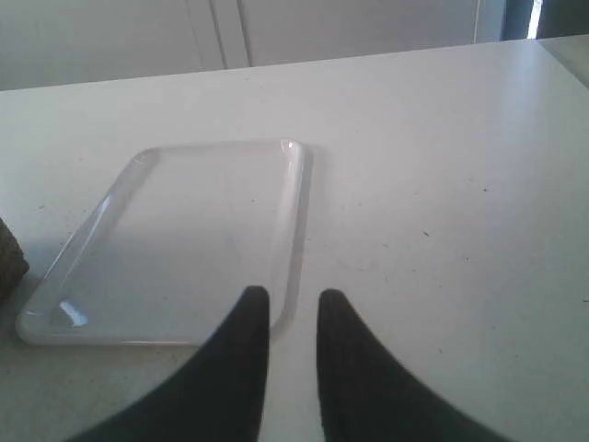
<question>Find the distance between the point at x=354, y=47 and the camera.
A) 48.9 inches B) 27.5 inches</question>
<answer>B</answer>
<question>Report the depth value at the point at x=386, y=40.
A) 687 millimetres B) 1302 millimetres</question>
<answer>A</answer>
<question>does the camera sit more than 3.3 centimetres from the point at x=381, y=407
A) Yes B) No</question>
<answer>A</answer>
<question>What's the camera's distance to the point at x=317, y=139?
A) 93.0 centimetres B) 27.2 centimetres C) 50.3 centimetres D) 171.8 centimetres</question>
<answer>C</answer>
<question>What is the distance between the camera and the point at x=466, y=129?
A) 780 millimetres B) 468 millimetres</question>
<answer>B</answer>
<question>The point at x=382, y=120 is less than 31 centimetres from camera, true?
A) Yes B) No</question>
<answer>B</answer>
